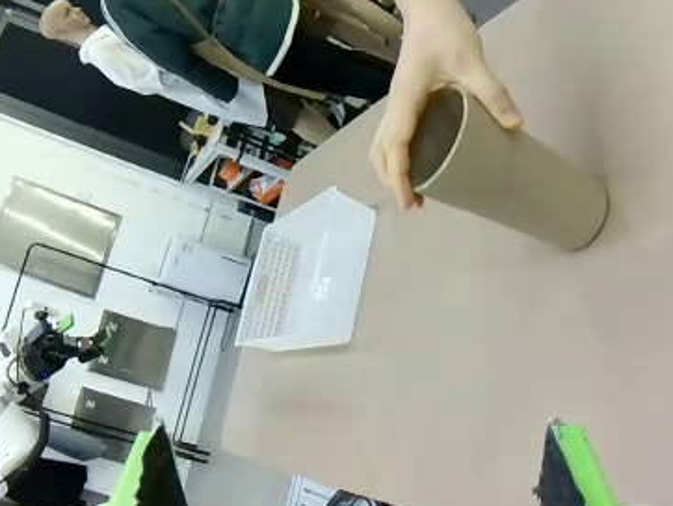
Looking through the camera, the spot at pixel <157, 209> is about 180 in away.
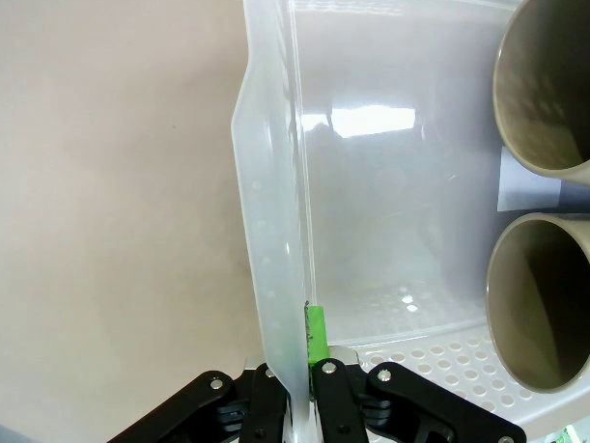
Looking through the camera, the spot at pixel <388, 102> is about 6 in away.
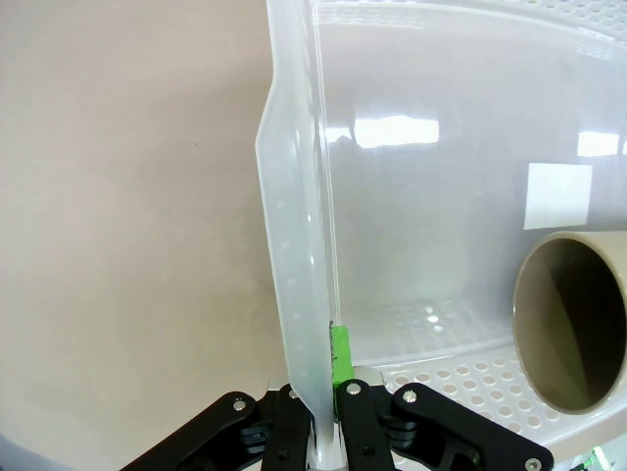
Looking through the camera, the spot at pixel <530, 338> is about 6 in away.
